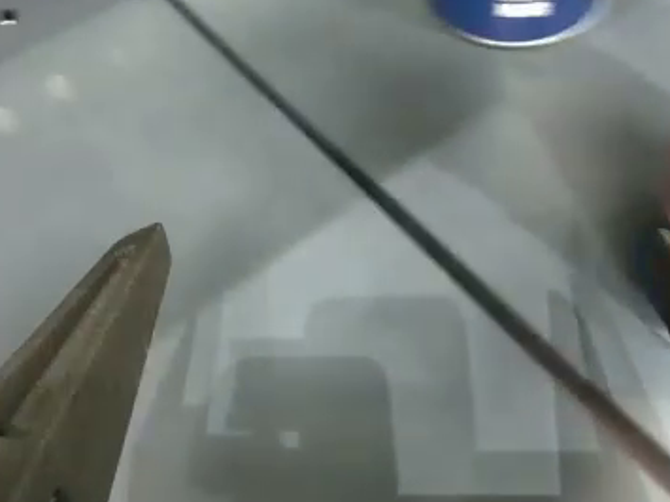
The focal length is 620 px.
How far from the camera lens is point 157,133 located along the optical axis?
8.85 inches

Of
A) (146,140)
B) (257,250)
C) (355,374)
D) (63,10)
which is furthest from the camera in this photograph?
(63,10)

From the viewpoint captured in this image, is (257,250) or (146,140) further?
(146,140)

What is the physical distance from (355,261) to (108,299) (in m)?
0.093

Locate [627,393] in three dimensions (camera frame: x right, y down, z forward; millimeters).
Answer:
(75, 36, 153)

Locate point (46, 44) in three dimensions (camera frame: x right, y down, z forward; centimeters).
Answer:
(-11.6, -8.3, 25.9)

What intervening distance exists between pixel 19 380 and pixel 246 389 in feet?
0.283

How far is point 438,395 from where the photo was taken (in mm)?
161

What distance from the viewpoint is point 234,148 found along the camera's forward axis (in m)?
0.217

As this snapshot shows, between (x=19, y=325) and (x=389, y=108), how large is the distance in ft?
0.450

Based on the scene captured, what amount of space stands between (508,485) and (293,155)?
4.86 inches

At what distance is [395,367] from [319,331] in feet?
0.079

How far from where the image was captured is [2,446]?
7.6 centimetres

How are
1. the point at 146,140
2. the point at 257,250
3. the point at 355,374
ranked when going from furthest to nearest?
the point at 146,140
the point at 257,250
the point at 355,374

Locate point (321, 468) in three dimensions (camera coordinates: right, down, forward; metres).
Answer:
(-0.003, 0.055, 0.155)

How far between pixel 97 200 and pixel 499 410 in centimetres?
14.5

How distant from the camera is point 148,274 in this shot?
118 mm

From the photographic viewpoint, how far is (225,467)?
0.519 feet

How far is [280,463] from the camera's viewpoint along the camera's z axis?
157 millimetres

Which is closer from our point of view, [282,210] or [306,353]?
[306,353]

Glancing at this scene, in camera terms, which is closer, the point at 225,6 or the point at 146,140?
the point at 146,140

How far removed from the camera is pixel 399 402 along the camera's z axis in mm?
161

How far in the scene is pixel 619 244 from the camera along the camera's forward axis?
0.177 m
